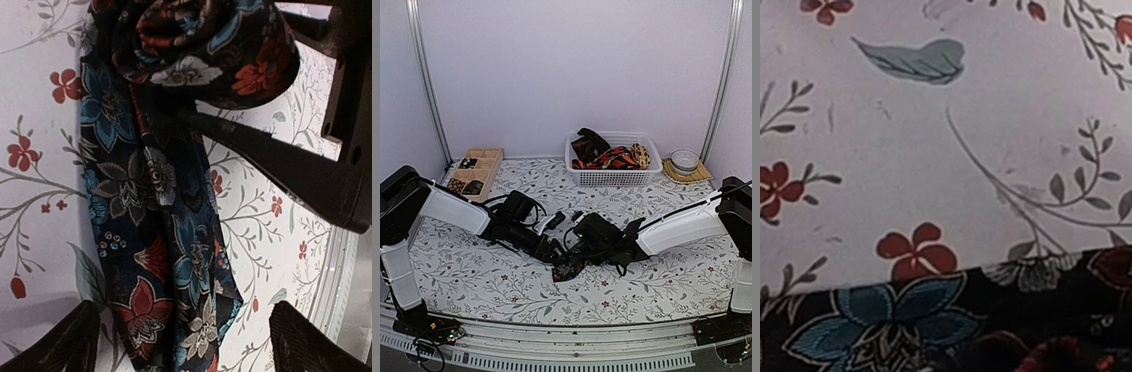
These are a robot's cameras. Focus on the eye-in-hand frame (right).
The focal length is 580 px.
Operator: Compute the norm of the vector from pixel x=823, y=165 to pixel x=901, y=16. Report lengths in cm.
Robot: I get 4.5 cm.
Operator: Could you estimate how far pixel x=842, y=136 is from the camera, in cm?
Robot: The depth is 13.3 cm.
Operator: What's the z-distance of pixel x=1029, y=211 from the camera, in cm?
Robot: Roughly 13.8 cm from the viewpoint.
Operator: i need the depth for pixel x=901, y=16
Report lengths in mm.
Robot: Somewhere near 146 mm.
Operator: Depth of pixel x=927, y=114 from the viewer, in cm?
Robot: Roughly 13.9 cm.
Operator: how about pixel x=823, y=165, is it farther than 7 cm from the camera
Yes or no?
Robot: Yes.
